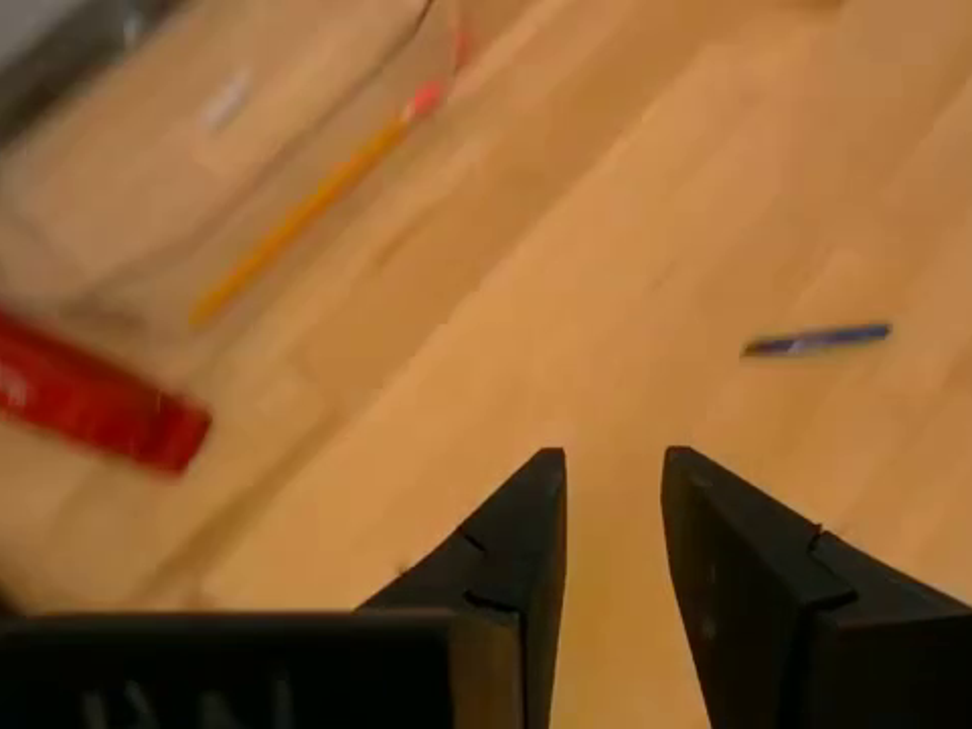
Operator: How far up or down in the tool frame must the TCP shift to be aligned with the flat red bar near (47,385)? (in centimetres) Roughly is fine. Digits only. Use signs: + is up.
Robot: -5
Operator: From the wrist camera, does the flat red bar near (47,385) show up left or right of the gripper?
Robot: left
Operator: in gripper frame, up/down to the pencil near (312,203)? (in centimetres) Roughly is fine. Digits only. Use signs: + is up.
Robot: 2
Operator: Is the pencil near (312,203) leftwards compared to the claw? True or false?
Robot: true
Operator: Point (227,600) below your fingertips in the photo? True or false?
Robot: true
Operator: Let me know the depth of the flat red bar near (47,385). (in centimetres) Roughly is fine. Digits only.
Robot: 28
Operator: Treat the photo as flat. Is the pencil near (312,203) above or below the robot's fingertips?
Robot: above
